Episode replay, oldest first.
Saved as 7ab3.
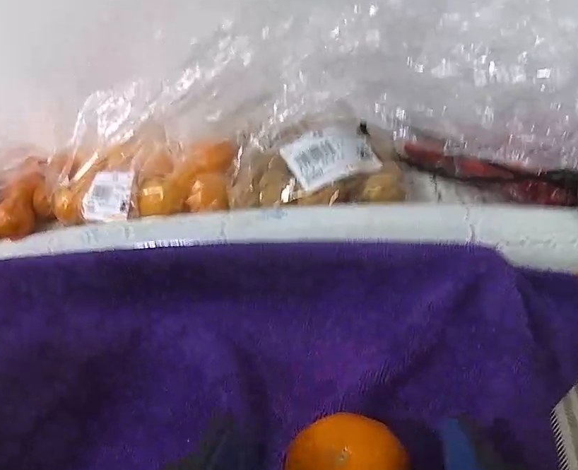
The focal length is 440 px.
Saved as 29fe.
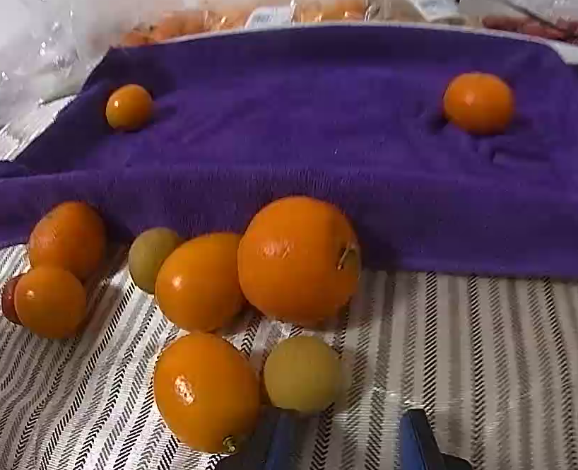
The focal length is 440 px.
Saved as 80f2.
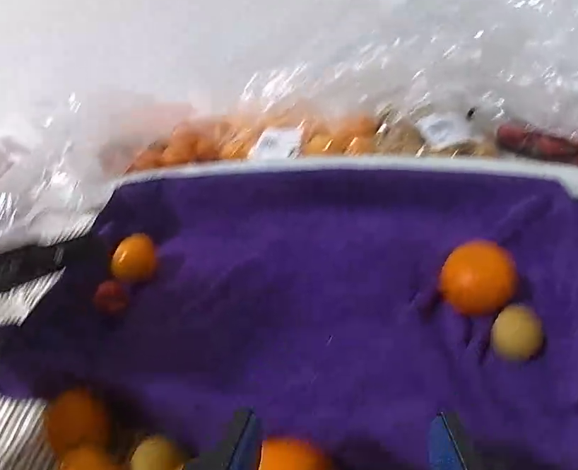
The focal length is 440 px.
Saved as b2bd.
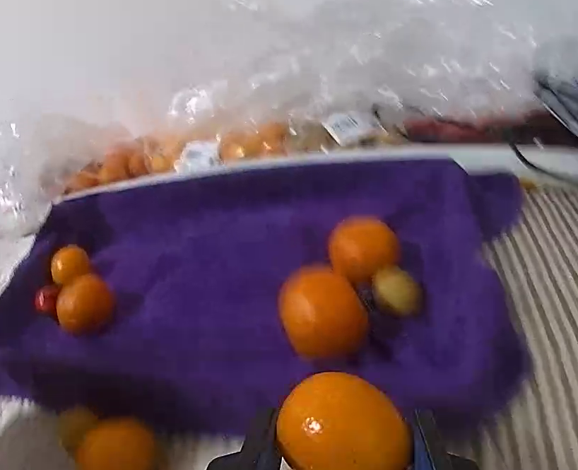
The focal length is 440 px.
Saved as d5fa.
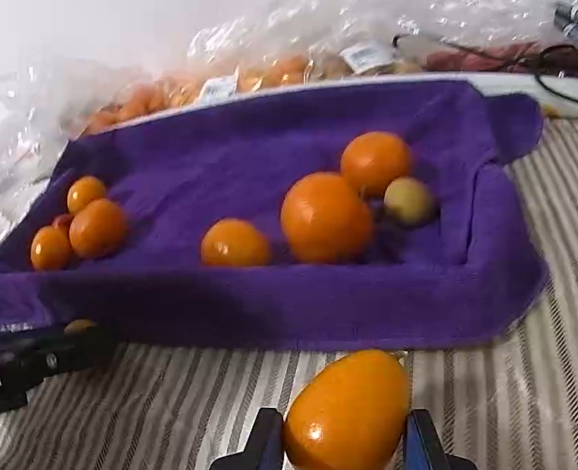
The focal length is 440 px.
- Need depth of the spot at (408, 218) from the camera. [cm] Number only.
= 20.3
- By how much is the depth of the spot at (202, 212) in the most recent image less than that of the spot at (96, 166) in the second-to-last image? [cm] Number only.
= 19.8
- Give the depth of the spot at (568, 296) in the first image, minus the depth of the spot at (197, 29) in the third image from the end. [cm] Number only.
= -32.2
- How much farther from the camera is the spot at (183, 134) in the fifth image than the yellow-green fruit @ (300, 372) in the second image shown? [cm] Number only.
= 25.3
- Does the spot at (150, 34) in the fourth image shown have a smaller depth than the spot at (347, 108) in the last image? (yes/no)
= No.
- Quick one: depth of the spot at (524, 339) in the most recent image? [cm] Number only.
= 15.0
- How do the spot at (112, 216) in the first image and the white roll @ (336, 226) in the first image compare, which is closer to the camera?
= white roll @ (336, 226) in the first image
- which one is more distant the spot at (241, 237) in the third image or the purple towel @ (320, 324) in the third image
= spot at (241, 237) in the third image
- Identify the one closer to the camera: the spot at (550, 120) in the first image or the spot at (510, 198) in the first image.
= spot at (550, 120) in the first image
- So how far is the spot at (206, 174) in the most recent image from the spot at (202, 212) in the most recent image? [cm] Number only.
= 5.4
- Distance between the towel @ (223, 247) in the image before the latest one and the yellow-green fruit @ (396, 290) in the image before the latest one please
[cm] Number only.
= 14.8
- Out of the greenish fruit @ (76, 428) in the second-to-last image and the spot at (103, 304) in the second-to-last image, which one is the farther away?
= spot at (103, 304) in the second-to-last image
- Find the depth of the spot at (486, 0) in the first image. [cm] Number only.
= 23.8
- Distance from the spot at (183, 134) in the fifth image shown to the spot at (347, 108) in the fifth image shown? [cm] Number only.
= 14.7
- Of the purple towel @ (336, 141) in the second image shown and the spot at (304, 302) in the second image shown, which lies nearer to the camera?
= spot at (304, 302) in the second image shown
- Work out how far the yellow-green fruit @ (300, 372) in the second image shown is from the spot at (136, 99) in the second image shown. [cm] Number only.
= 24.0
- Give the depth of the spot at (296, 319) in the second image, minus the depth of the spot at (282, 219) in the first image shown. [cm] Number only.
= -7.6
